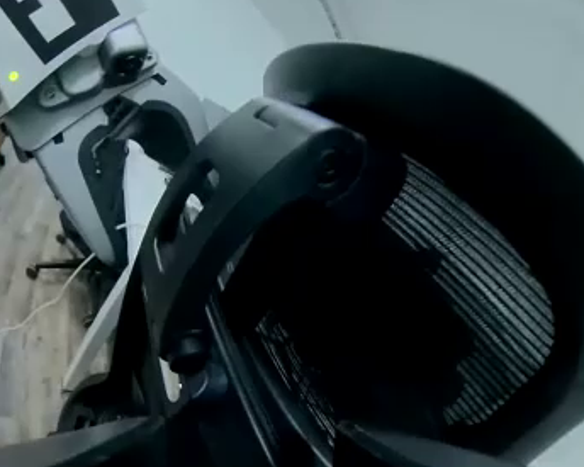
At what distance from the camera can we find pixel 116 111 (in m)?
0.144

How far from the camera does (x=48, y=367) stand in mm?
647

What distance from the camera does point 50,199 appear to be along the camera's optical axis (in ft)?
4.567

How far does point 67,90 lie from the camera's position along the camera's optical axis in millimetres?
108

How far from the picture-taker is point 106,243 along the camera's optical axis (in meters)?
0.130

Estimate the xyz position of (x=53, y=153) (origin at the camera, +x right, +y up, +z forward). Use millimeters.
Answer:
(-131, 54, 112)

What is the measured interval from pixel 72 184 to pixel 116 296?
615mm

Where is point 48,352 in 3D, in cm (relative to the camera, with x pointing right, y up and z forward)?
(-100.3, -43.4, 69.4)

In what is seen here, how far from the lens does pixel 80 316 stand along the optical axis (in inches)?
37.85

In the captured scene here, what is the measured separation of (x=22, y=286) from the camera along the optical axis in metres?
0.797

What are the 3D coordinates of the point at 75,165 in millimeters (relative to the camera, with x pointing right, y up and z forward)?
(-121, 46, 120)

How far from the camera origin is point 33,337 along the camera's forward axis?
0.680m

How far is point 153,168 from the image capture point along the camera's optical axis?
3.777ft
